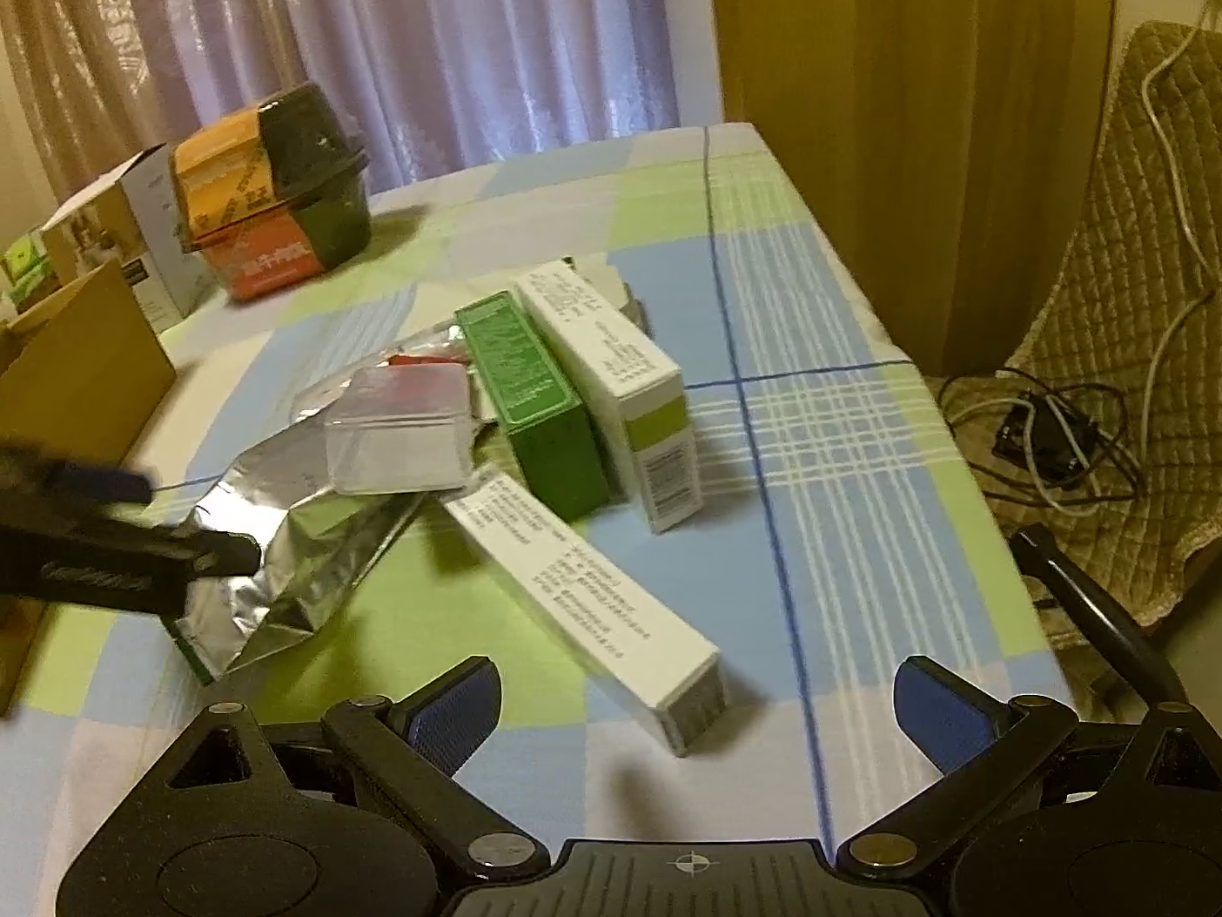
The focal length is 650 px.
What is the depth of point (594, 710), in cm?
21.5
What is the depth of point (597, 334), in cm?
24.1
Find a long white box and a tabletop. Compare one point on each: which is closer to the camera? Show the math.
Long white box: at (589, 601), depth ≈ 19.9 cm
Tabletop: at (868, 460), depth ≈ 27.8 cm
Comparison: 19.9 < 27.8
Closer: long white box
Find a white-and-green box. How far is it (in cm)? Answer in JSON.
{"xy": [611, 370], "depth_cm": 22.3}
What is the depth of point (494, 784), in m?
0.198
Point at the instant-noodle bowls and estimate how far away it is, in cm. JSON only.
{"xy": [265, 192], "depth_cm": 40.8}
